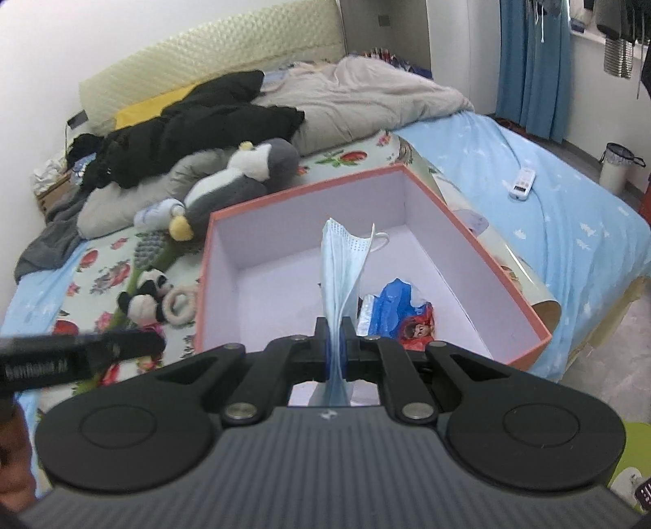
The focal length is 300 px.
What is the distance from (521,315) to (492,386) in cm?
22.8

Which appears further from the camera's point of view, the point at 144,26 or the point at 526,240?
the point at 144,26

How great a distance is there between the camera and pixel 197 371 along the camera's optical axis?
74 millimetres

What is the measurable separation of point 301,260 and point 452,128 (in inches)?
25.57

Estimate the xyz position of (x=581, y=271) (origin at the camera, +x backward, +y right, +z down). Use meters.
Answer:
(-0.365, 0.407, 0.034)

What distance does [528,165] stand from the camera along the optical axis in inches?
24.05

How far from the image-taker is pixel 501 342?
283 mm

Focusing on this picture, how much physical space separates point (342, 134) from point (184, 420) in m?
0.82

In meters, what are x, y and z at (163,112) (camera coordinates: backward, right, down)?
(-0.838, -0.571, -0.473)

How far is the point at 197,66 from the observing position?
5.003ft

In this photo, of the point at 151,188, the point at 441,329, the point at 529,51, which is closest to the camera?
the point at 441,329

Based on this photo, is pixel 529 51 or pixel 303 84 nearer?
pixel 303 84

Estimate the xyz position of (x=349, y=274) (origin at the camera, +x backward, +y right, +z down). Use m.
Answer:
(-0.158, 0.010, 0.012)

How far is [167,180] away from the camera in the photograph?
2.325 feet

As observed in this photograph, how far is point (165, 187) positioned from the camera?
70.2 centimetres

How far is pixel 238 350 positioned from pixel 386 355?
45 mm

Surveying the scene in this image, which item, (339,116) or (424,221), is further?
(339,116)

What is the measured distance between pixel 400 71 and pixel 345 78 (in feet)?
0.79

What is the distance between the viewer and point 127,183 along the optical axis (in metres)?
0.72

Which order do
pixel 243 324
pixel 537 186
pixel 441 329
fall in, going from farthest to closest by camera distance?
pixel 537 186
pixel 243 324
pixel 441 329

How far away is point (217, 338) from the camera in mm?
313

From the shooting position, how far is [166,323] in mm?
441

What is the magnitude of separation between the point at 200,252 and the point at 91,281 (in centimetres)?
31.5
